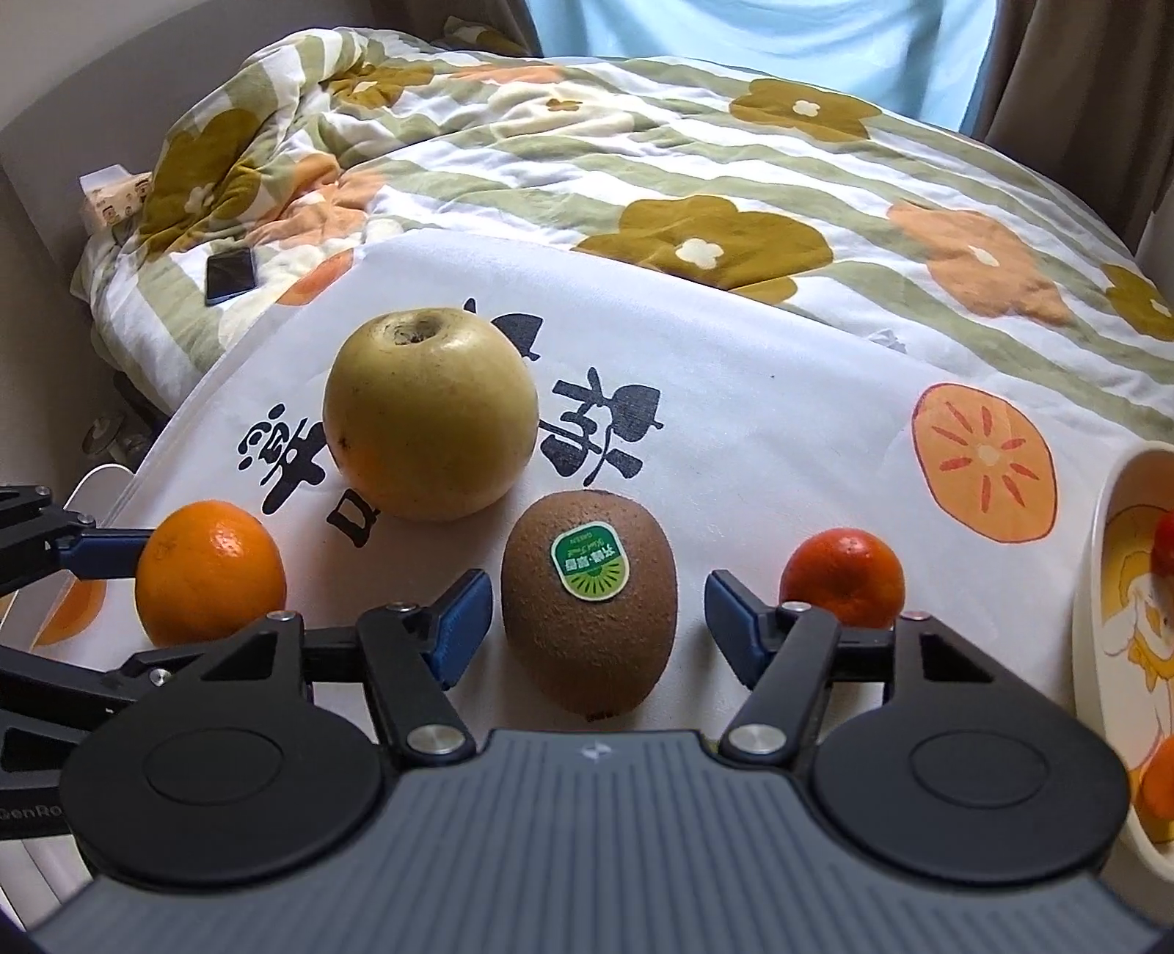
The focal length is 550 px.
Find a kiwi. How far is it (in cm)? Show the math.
Location: (588, 599)
Edge pixels: (502, 605), (676, 605)
Span in pixels = 676 − 502 = 174 px
True span ≈ 4.1 cm
Distance = focal length × true span ÷ span in pixels = 550 × 4.1 ÷ 174 = 13.0 cm
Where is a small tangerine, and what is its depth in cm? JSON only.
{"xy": [843, 577], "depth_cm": 13.9}
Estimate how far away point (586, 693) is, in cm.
11.9
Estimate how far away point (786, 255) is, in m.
0.565
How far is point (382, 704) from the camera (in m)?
0.065
